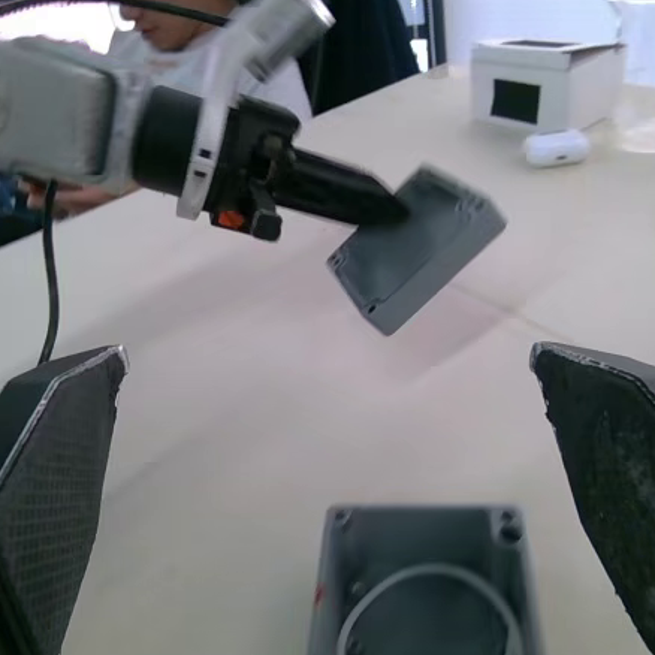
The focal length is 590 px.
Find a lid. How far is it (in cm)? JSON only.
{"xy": [416, 247], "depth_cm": 30.4}
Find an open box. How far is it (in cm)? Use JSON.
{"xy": [426, 597], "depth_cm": 19.8}
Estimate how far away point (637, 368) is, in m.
0.08
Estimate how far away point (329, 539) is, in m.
0.21
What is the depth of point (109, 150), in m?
0.27
